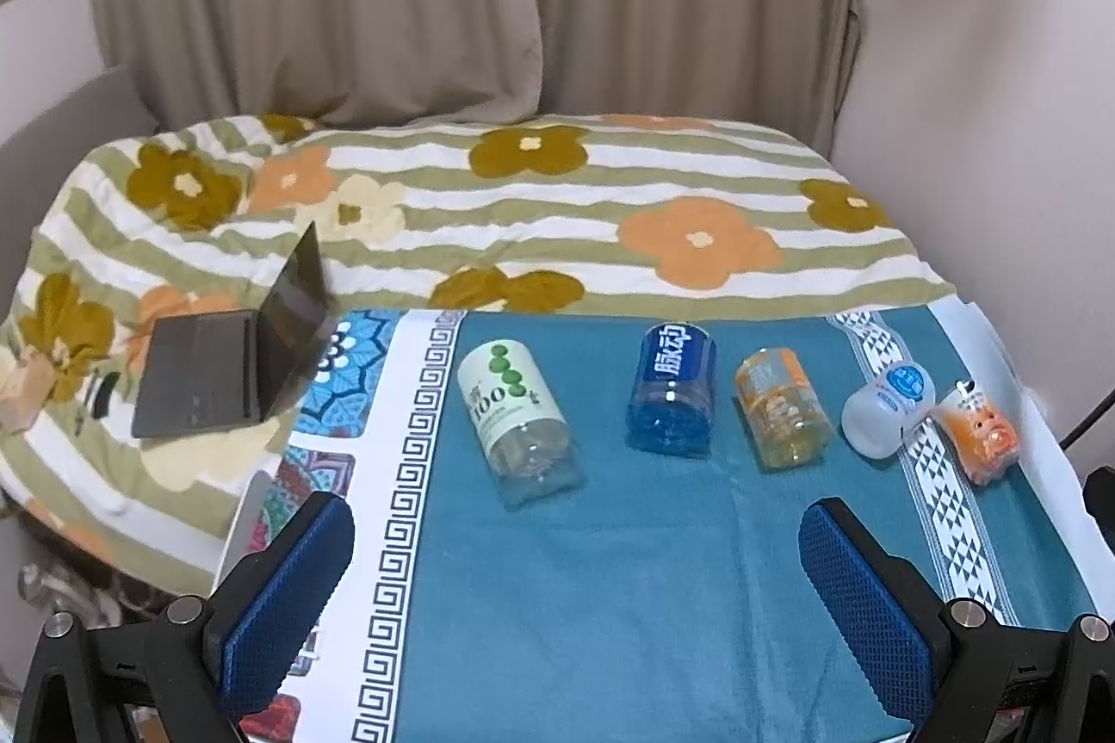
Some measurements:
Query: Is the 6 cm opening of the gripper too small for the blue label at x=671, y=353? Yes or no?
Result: No
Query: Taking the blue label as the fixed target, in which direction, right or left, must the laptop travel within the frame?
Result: Right
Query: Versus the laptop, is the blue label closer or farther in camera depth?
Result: Closer
